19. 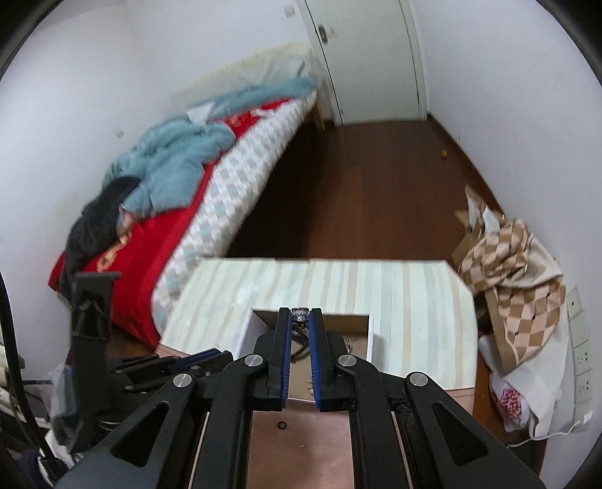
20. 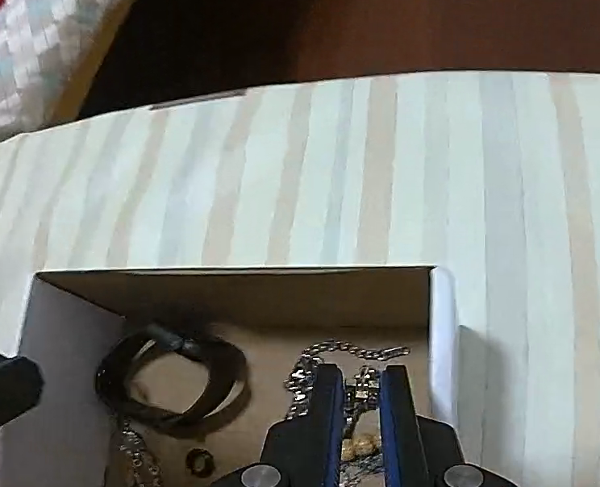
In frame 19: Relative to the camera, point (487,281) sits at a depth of 18.6 inches.
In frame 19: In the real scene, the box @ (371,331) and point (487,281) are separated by 18.5 inches, point to point.
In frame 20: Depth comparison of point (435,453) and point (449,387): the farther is point (449,387).
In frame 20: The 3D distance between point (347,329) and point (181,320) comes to 3.1 inches.
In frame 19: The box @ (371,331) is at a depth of 10.4 inches.
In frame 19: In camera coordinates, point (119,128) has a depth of 56.9 inches.
